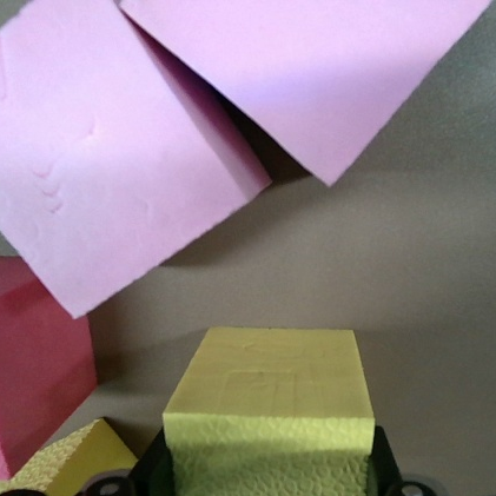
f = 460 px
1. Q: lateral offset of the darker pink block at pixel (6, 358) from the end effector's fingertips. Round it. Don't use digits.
left by three inches
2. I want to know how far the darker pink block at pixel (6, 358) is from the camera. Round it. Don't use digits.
six inches
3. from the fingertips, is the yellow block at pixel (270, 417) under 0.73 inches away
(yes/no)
no
